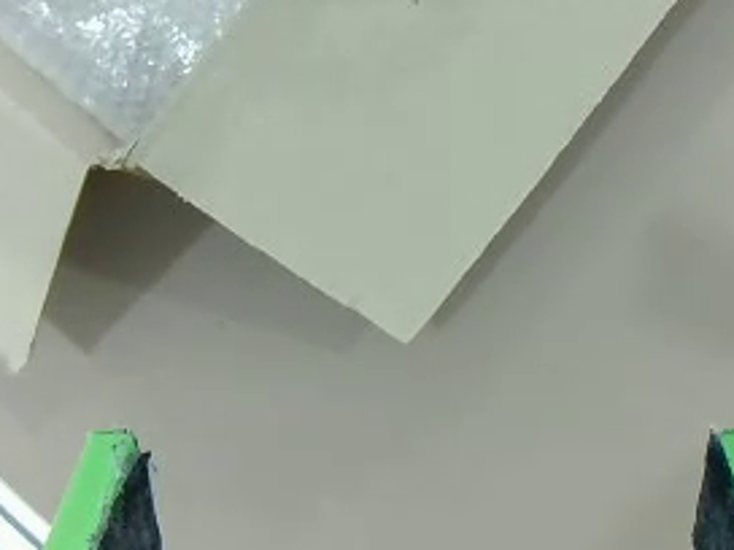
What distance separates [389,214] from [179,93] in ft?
0.32

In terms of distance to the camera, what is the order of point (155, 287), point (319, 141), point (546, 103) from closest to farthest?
point (319, 141) < point (546, 103) < point (155, 287)

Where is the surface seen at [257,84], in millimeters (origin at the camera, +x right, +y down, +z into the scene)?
(-38, -64, 326)

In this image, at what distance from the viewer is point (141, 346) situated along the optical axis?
41.7 cm

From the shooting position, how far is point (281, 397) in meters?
0.41

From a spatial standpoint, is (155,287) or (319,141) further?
(155,287)

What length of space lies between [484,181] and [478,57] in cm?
5.2

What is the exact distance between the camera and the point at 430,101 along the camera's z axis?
0.36 m

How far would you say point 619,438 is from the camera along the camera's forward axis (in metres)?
0.40

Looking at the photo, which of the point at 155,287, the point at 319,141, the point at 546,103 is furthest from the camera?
the point at 155,287

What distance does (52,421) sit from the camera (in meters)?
0.42

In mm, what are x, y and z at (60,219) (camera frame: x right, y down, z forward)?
(-105, -18, 323)

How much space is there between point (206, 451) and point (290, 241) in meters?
0.11

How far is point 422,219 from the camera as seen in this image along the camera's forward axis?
38.0cm

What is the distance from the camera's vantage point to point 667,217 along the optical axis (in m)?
0.39

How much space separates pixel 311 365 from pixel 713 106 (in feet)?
0.66

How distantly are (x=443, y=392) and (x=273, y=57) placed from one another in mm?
158

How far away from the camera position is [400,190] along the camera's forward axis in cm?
37.0

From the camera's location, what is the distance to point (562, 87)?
0.38 m

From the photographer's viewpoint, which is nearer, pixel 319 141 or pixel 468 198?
pixel 319 141

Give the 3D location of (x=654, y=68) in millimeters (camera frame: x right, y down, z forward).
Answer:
(120, -86, 391)

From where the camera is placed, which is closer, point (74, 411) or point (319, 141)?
point (319, 141)

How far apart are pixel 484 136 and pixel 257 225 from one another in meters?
0.10
